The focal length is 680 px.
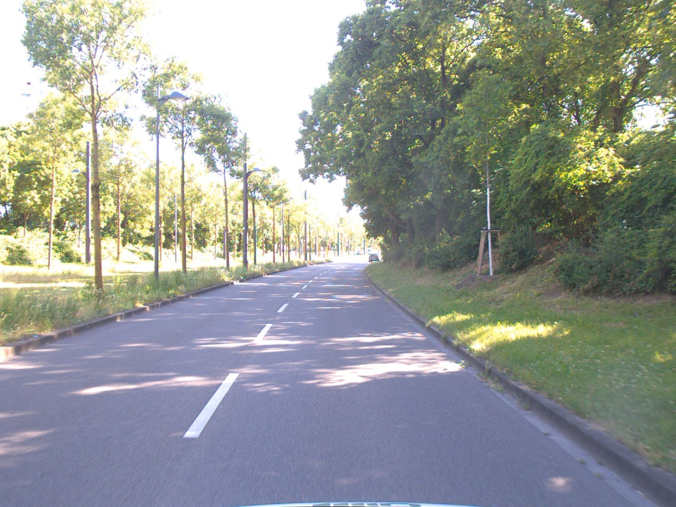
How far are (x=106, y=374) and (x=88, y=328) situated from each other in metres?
4.71

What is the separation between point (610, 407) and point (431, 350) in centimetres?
530

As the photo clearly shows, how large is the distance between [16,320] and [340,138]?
28423 millimetres

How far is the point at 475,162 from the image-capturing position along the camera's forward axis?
19317 mm

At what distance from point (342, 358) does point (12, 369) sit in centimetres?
442

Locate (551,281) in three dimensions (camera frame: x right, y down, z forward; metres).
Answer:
(4.94, 0.61, 15.90)

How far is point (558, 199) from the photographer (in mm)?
18178

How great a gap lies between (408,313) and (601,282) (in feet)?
16.7

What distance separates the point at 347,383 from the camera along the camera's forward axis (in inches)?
318

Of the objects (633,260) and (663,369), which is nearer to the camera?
(663,369)

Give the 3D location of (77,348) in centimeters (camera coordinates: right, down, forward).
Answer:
(-408, 142, 1066)

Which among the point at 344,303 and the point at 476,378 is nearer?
the point at 476,378

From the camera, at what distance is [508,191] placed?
19.4 metres

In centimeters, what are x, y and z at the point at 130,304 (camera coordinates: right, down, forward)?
(-502, 118, 1644)

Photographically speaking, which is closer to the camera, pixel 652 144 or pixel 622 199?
pixel 652 144

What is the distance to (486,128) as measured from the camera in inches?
759

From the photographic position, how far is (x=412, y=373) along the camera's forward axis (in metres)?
8.80

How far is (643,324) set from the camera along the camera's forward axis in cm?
1102

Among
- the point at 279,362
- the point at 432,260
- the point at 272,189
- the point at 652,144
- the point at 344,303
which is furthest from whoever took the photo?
the point at 272,189

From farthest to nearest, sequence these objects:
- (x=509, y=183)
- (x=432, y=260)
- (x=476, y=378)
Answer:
1. (x=432, y=260)
2. (x=509, y=183)
3. (x=476, y=378)

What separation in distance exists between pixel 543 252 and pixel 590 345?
10.6 metres

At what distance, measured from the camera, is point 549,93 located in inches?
1079

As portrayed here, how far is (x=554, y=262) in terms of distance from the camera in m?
17.9
